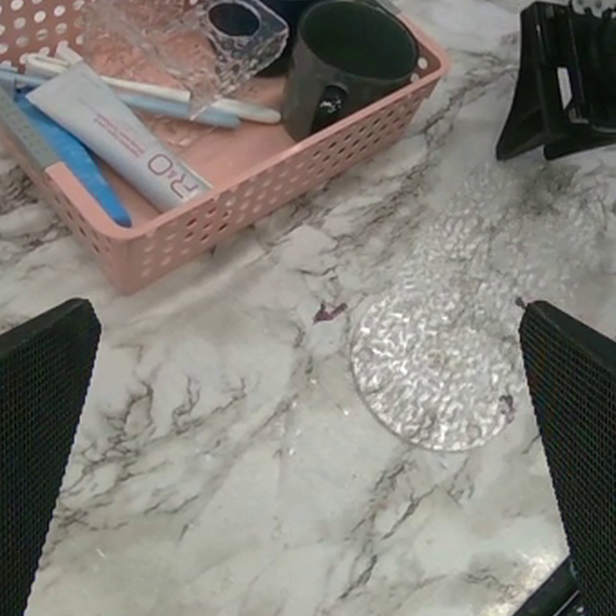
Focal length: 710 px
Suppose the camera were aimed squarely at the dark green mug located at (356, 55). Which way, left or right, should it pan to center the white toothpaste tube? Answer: left
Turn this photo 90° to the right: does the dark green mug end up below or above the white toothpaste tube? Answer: below
